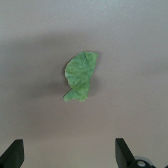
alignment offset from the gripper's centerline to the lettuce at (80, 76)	1 inch to the right, 2 inches up
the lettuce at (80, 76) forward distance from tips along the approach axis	9 inches
